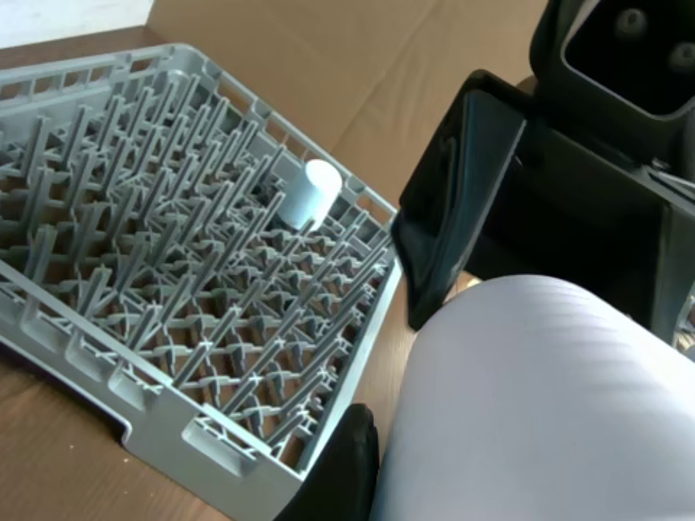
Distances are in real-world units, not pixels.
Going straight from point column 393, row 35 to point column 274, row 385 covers 605 mm.
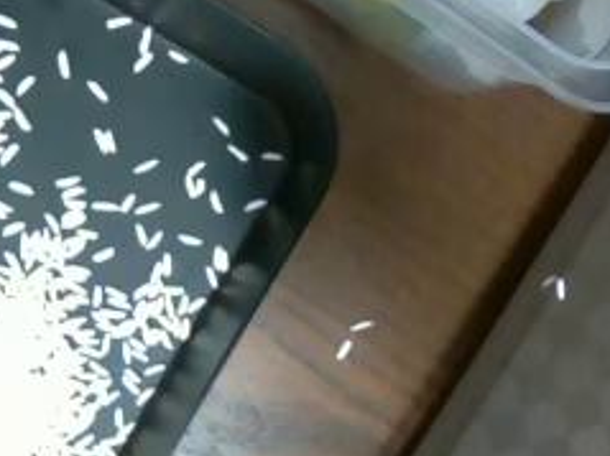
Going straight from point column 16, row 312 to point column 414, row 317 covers 111 mm.
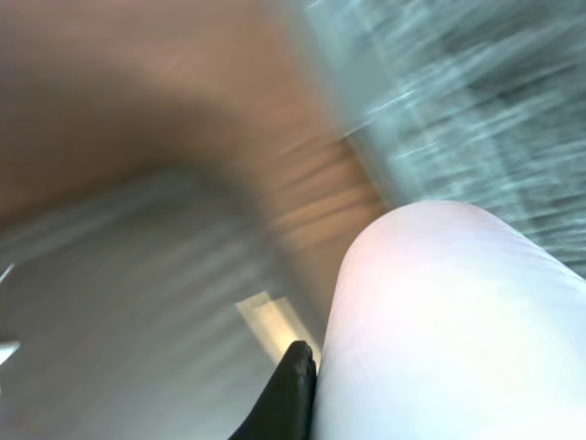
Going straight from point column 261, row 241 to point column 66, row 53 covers 180 mm.
